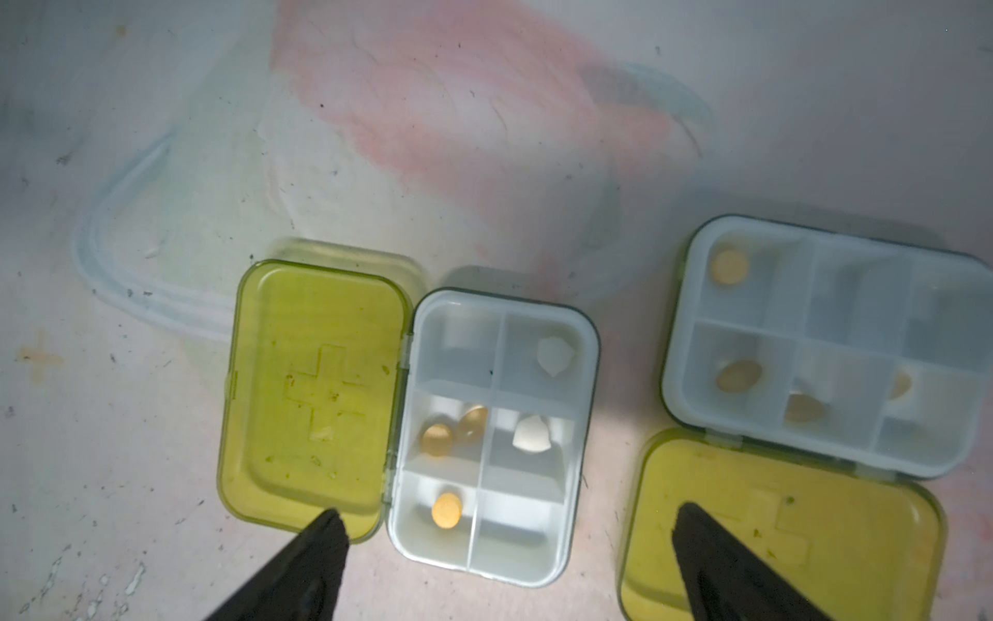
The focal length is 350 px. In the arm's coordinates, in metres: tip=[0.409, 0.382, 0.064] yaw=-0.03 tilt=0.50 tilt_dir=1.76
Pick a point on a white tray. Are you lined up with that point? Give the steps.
White tray: pixel (494, 430)
Going straight down, the gripper lands at: (513, 458)
Error right in the picture ≈ -0.008 m
Error up in the picture ≈ 0.010 m
Picture right, in the arm's axes = (cos(yaw), sin(yaw)) = (cos(-0.03), sin(-0.03)) = (1.000, -0.030)
Picture up, in the arm's axes = (-sin(yaw), cos(yaw)) = (0.030, 1.000)
Move = error right × picture right + error up × picture up = -0.008 × (1.000, -0.030) + 0.010 × (0.030, 1.000) = (-0.008, 0.010) m
New position = tip + move = (0.409, 0.382) + (-0.008, 0.010) = (0.401, 0.392) m
Distance to move = √((-0.008)² + 0.010²) = 0.013 m
Lined up (within 0.02 m)? 0.013 < 0.02, so yes
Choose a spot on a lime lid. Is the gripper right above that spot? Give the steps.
Lime lid: pixel (314, 393)
Going straight down, the gripper lands at: (513, 458)
Error right in the picture ≈ -0.086 m
Error up in the picture ≈ 0.021 m
Picture right, in the arm's axes = (cos(yaw), sin(yaw)) = (cos(-0.03), sin(-0.03)) = (1.000, -0.030)
Picture up, in the arm's axes = (-sin(yaw), cos(yaw)) = (0.030, 1.000)
Move = error right × picture right + error up × picture up = -0.086 × (1.000, -0.030) + 0.021 × (0.030, 1.000) = (-0.085, 0.024) m
New position = tip + move = (0.409, 0.382) + (-0.085, 0.024) = (0.324, 0.406) m
Distance to move = √((-0.085)² + 0.024²) = 0.088 m
Lined up (within 0.02 m)? 0.088 ≥ 0.02, so no
